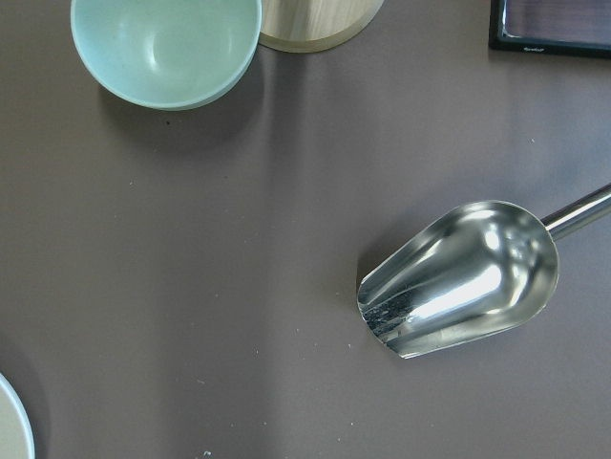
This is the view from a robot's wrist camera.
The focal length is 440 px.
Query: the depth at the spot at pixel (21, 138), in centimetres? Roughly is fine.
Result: 36
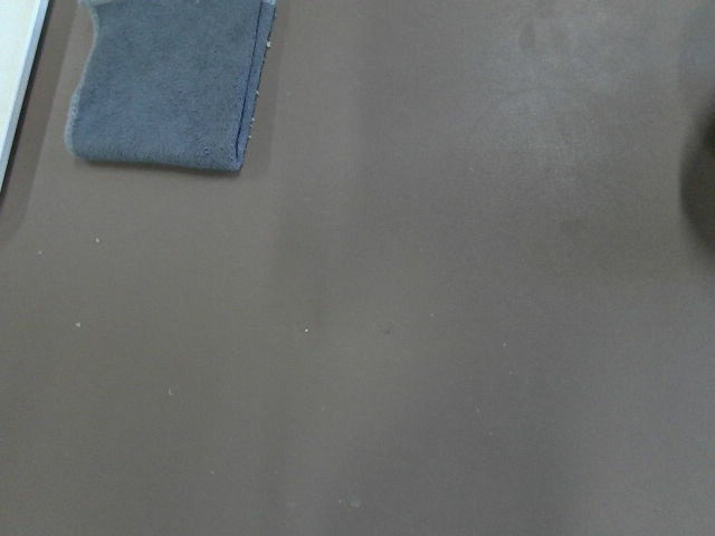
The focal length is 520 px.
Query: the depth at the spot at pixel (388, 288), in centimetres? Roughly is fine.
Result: 29
